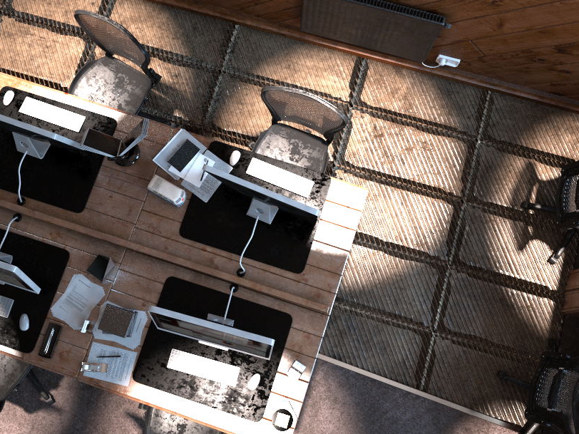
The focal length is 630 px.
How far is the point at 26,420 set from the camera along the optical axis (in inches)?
178

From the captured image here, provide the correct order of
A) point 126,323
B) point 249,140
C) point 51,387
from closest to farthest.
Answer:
1. point 126,323
2. point 51,387
3. point 249,140

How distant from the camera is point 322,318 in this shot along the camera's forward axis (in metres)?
3.99

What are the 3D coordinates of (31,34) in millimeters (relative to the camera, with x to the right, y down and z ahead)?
(-2128, -1507, 5138)

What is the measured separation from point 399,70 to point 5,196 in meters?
3.14

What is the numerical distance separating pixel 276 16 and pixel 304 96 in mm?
1341

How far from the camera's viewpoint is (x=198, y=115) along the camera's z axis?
502cm

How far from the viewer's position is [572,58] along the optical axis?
14.7ft

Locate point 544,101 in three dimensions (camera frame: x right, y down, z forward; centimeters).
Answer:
(201, -91, 506)

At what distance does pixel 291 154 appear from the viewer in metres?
4.50

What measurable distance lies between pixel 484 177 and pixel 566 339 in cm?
134

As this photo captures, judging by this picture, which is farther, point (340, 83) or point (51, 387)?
point (340, 83)

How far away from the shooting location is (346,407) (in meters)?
4.59

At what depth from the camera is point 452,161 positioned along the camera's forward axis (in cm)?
500

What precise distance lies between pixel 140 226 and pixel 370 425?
217 centimetres

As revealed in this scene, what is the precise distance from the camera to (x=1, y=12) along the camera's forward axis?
5177 mm

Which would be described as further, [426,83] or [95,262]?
[426,83]

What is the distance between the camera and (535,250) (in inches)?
192

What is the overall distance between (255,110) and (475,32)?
173cm

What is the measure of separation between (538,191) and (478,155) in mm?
530

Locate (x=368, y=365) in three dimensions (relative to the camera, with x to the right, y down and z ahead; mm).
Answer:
(575, 1091, 4660)

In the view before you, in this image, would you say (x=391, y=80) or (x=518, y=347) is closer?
(x=518, y=347)

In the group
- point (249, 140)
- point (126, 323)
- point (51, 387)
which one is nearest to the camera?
point (126, 323)
